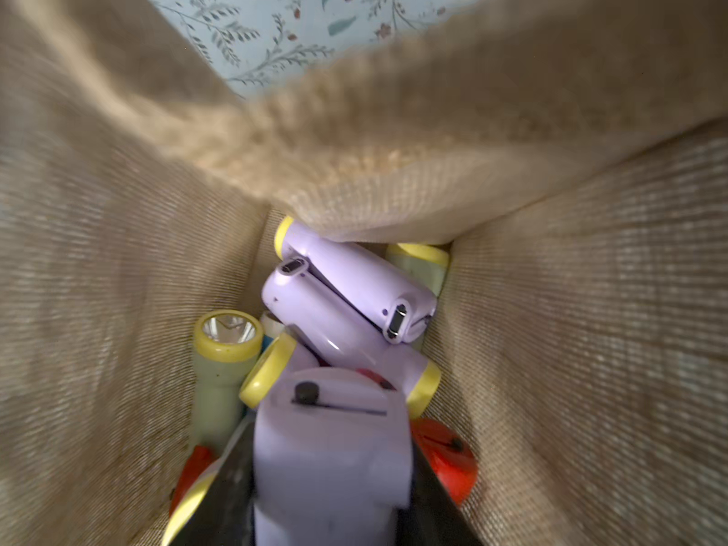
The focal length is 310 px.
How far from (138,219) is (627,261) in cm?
16.4

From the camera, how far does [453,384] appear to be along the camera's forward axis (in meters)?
0.186

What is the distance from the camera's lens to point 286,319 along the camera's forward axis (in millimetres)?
193

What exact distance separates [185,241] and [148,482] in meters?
0.139

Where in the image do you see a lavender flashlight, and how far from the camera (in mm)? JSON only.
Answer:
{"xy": [327, 453], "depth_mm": 68}

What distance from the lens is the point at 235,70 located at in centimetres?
28.6

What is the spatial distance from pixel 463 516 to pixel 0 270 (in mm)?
131

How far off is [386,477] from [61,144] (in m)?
0.124

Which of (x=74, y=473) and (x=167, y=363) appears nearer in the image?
(x=74, y=473)

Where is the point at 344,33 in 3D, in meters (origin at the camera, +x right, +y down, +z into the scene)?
(-0.020, -0.211, 0.285)

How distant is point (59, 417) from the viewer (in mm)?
104

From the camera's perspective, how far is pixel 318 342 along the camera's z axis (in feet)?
0.609

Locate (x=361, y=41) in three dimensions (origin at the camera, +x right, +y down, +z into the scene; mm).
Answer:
(-4, -202, 284)

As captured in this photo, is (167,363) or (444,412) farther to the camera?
(444,412)

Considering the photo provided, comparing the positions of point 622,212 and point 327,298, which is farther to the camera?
point 327,298

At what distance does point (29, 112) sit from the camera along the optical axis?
0.072 m

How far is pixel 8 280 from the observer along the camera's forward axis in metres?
0.078

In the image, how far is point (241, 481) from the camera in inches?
2.75
